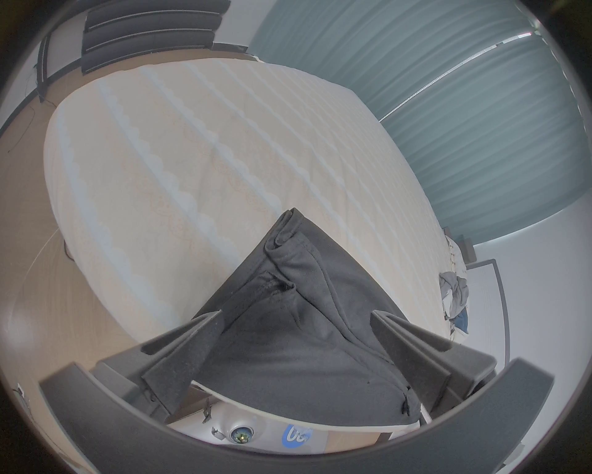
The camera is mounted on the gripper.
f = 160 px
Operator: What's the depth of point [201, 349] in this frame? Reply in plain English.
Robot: Looking through the camera, point [201, 349] is about 0.066 m away.
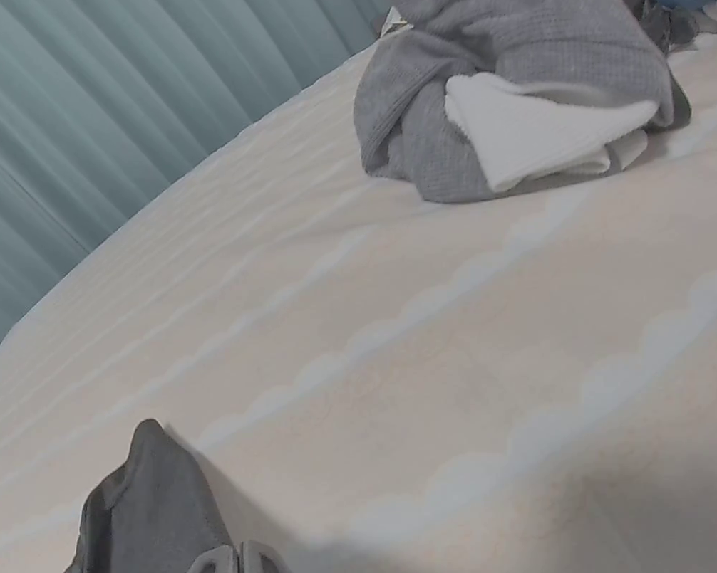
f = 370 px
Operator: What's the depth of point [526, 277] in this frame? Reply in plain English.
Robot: Looking through the camera, point [526, 277] is about 0.161 m away.
